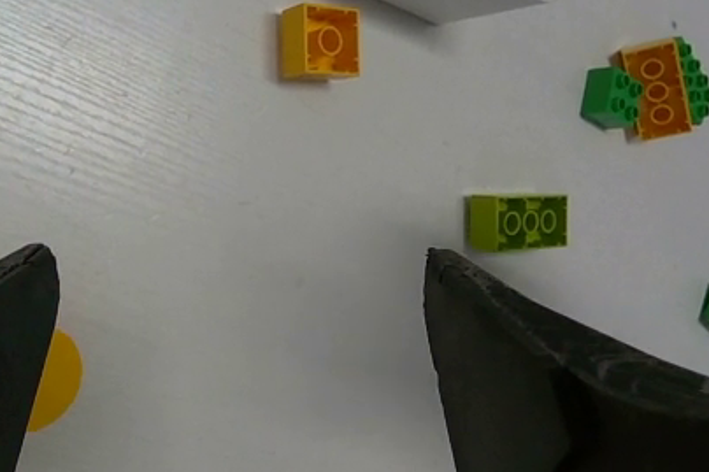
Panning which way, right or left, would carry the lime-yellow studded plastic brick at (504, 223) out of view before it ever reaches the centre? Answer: Left.
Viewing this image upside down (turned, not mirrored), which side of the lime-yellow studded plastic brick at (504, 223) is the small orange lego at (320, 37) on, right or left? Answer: Right.
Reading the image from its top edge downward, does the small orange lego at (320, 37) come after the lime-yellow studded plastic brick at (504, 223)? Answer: No.
